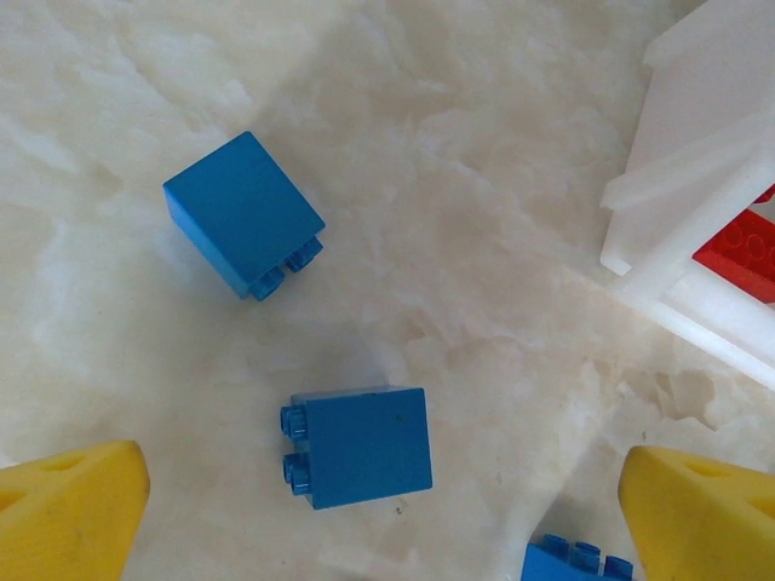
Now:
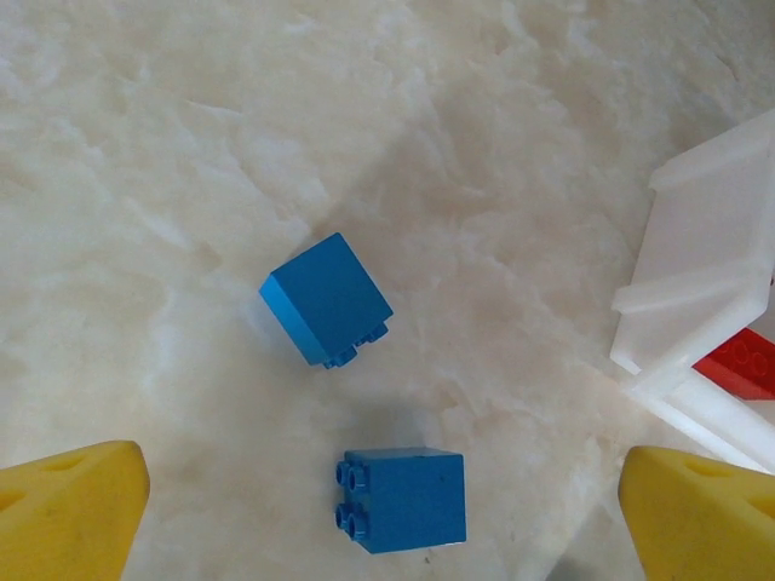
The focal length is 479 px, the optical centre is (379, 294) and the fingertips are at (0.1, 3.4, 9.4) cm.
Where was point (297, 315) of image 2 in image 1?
[201, 233]
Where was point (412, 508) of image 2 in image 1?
[362, 454]
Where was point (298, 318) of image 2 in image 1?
[203, 237]
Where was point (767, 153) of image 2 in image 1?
out of view
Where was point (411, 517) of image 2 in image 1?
[361, 464]
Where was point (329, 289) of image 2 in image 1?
[240, 200]
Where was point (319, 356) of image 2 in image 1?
[238, 284]
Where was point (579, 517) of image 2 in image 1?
[576, 451]
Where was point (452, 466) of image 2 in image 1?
[410, 403]
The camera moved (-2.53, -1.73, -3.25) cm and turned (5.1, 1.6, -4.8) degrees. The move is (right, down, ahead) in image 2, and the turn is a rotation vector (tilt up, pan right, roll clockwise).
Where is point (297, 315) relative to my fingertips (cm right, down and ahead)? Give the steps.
Same point in image 1: (201, 233)
Lens distortion: small
Without the rotation = (201, 233) rotated by (-5.1, -1.6, 4.8) degrees = (191, 260)
Disparity in x = 191 - 297 = -106 px
Pixels from centre = 191 - 379 = -188 px
Depth = (focal length * move right - pixels from centre * move ahead) / disparity = (479 * (-2.53) - (-188) * (-3.25)) / (-106) = (-1211.87 - 611) / (-106) = -1822.87 / (-106) = 17.2 cm
Right of the camera = (x - centre x) * depth / focal length = (297 - 379) * 17.2 / 479 = -2.9 cm
Down from the camera = (y - centre y) * depth / focal length = (315 - 294) * 17.2 / 479 = 0.8 cm
From the fingertips = (right, down, depth) - fingertips = (-2.9, 0.8, 17.2) - (0.1, 3.4, 9.4) = (-3.0, -2.6, 7.8) cm
Is that point where the fingertips would close? no
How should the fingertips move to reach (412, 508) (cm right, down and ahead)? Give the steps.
Same point in image 1: (362, 454)
Lens distortion: small
Without the rotation = (362, 454) rotated by (-5.1, -1.6, 4.8) degrees = (332, 501)
Disparity in x = 332 - 412 = -80 px
Pixels from centre = 332 - 379 = -47 px
Depth = (focal length * move right - pixels from centre * move ahead) / disparity = (479 * (-2.53) - (-47) * (-3.25)) / (-80) = (-1211.87 - 152.75) / (-80) = -1364.62 / (-80) = 17.1 cm
Right of the camera = (x - centre x) * depth / focal length = (412 - 379) * 17.1 / 479 = 1.2 cm
Down from the camera = (y - centre y) * depth / focal length = (508 - 294) * 17.1 / 479 = 7.6 cm
From the fingertips = (right, down, depth) - fingertips = (1.2, 7.6, 17.1) - (0.1, 3.4, 9.4) = (1.1, 4.2, 7.7) cm
Is that point where the fingertips would close? no
